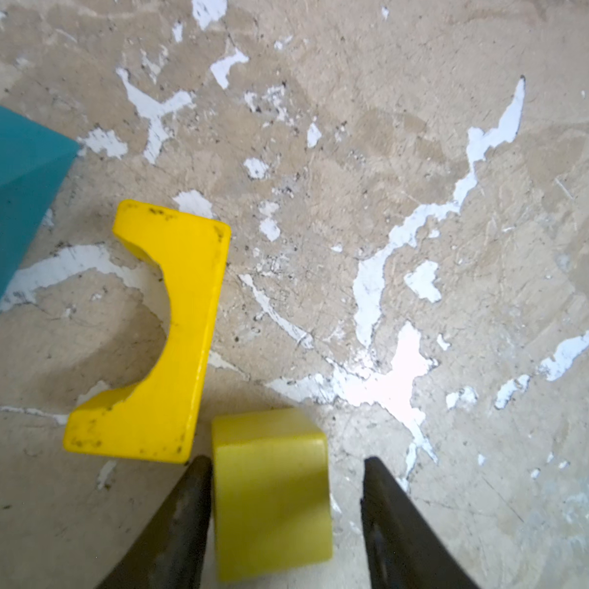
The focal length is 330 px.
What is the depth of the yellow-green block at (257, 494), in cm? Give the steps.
Real span ≈ 3.0 cm
Edges: (213, 497), (329, 491)
Span in the image = sqrt((329 - 213)^2 + (497 - 491)^2) = 116 px
Depth = focal length * real span / span in the image = 330 * 3.0 / 116 = 8.5 cm
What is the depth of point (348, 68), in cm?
13.5
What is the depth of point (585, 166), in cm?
16.0
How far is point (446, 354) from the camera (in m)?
0.133
